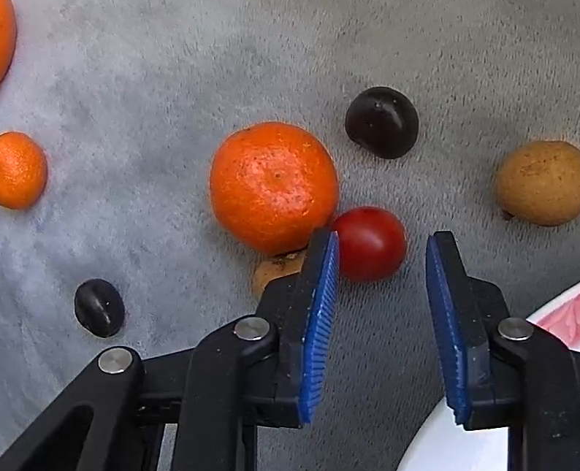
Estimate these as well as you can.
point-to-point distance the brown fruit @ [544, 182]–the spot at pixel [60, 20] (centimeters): 23.7
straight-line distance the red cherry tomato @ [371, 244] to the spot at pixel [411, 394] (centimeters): 5.9
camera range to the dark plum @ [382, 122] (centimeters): 12.9
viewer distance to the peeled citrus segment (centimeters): not found
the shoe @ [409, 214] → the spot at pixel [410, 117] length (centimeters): no shoe visible
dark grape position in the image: [98, 308]
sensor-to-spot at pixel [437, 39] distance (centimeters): 13.4
